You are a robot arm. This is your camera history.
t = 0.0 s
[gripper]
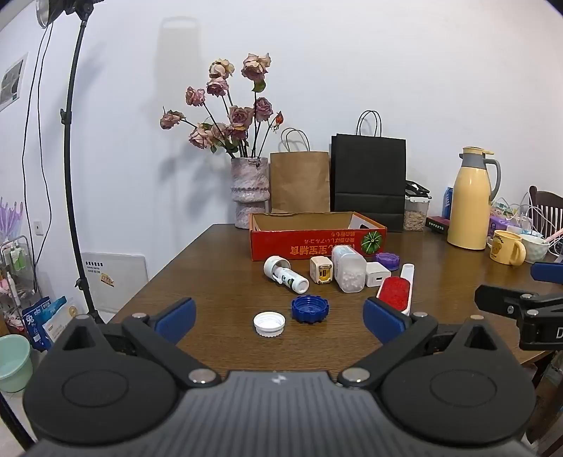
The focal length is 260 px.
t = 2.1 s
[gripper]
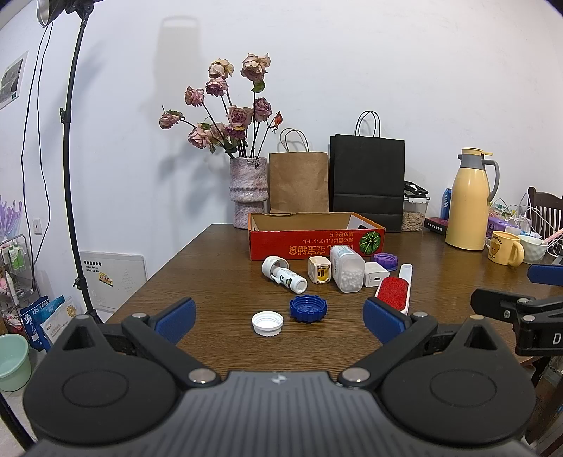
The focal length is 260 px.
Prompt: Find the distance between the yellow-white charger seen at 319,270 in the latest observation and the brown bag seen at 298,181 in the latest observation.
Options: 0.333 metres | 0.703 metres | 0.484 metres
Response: 0.484 metres

